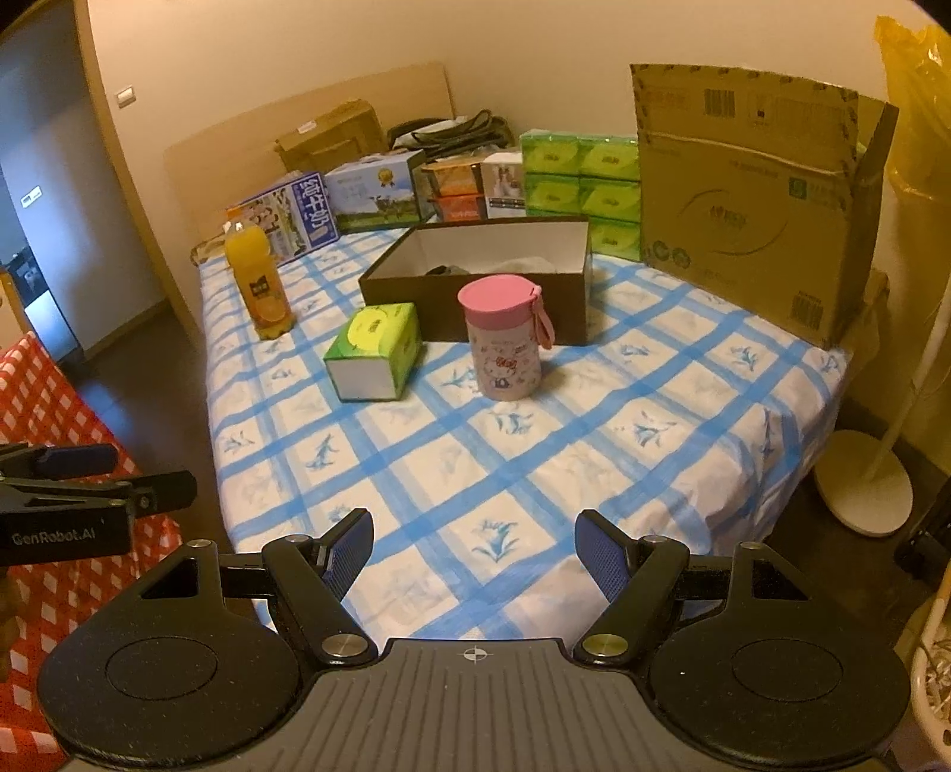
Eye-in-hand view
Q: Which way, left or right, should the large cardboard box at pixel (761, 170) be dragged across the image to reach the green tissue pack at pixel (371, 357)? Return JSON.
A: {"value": "left"}
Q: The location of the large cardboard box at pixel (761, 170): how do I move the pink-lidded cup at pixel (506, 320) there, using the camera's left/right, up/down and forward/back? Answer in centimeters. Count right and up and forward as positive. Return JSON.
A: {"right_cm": 37.3, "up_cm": 24.2, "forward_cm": -2.5}
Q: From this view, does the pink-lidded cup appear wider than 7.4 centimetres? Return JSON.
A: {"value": true}
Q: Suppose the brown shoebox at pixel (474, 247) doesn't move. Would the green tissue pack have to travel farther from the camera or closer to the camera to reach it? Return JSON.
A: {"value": "farther"}
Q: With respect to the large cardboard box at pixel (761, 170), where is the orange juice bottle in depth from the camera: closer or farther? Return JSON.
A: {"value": "farther"}
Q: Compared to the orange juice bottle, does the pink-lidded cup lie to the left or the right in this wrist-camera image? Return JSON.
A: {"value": "right"}
